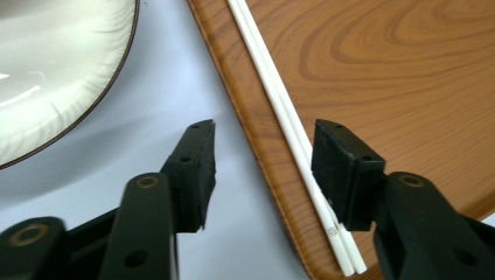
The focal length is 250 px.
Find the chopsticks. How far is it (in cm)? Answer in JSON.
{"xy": [286, 117], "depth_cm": 15.7}
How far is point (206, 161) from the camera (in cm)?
8.9
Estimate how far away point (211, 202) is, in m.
0.15
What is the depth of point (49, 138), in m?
0.11
